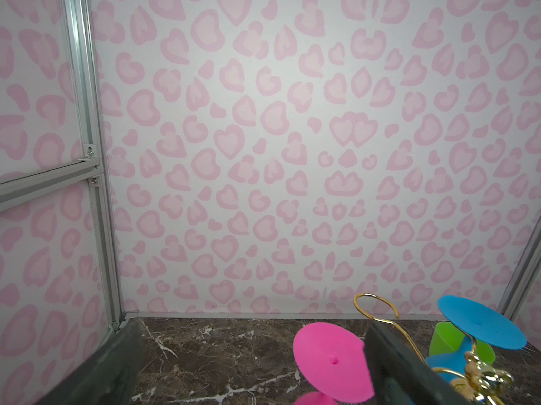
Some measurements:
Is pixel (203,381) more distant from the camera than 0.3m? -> yes
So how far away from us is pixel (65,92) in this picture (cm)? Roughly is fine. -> 41cm
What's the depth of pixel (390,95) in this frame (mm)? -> 582mm
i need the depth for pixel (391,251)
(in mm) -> 704mm
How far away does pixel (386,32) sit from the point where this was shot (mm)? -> 542mm
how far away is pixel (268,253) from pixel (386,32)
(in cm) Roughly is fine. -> 57cm
